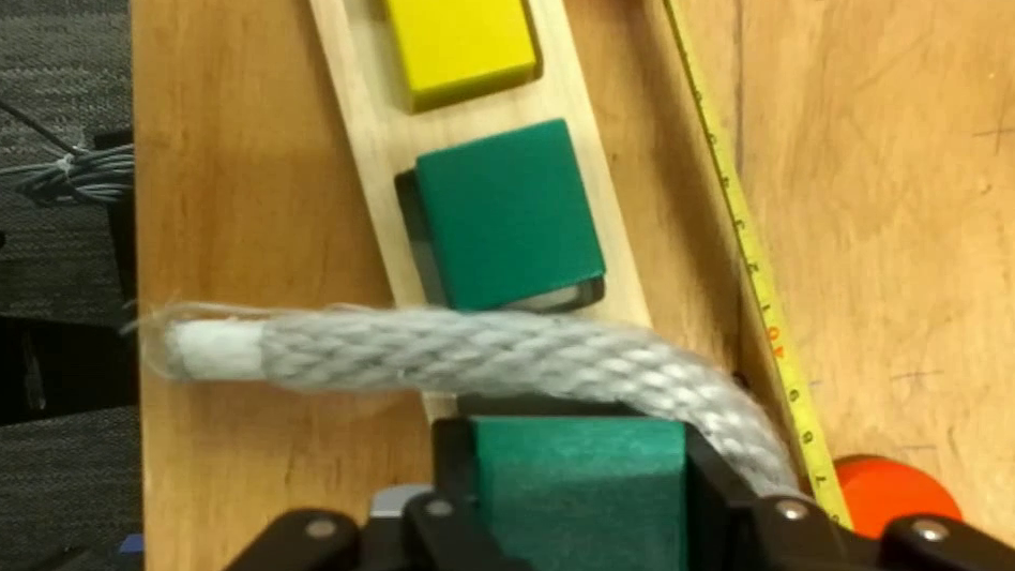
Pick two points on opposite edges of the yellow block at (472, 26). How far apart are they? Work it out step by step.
Real size ≈ 2.7 cm
Opposite edges: (397, 45), (525, 14)
Size in pixels = √((525 - 397)² + (45 - 14)²) = 132 px
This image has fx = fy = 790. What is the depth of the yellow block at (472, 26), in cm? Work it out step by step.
Distance = focal length · real size / size in pixels = 790 · 2.7 / 132 = 16.2 cm
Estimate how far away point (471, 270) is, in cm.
15.7
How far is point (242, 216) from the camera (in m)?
0.184
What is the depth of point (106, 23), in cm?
106.7
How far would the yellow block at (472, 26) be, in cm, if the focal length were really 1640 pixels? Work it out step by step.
Distance = focal length · real size / size in pixels = 1640 · 2.7 / 132 = 33.5 cm
